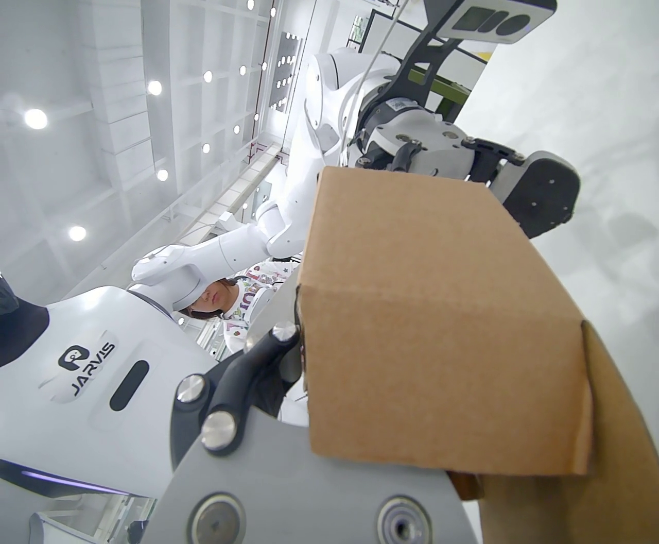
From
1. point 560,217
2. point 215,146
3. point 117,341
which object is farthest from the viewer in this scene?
point 215,146

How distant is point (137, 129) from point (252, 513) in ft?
17.614

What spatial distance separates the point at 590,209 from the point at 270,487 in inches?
11.47

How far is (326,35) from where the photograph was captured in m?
4.475

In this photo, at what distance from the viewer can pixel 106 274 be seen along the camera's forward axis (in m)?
4.045

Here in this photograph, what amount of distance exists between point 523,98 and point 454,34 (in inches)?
10.30

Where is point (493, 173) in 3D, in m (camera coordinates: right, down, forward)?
(0.124, -0.061, 0.175)

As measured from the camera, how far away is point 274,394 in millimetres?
76

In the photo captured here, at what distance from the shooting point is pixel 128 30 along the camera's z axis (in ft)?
9.857

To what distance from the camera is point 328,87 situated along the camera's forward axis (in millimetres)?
244

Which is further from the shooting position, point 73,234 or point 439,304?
point 73,234

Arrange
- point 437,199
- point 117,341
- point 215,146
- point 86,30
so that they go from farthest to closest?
point 215,146
point 86,30
point 117,341
point 437,199

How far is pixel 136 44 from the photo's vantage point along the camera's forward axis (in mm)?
3193

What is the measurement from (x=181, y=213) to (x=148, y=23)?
3.180 meters

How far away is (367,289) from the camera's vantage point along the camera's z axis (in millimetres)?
65

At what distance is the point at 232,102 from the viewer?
526.1cm

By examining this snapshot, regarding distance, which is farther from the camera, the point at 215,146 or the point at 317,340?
the point at 215,146

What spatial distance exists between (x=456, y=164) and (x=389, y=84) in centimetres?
9.4

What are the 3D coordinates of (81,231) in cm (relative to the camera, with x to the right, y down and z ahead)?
(-382.5, -39.9, 359.4)

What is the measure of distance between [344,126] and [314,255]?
0.204 meters

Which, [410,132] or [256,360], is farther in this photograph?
[410,132]

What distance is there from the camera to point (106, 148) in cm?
364.3

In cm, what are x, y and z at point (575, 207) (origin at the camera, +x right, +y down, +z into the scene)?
(22.5, -4.4, 20.5)
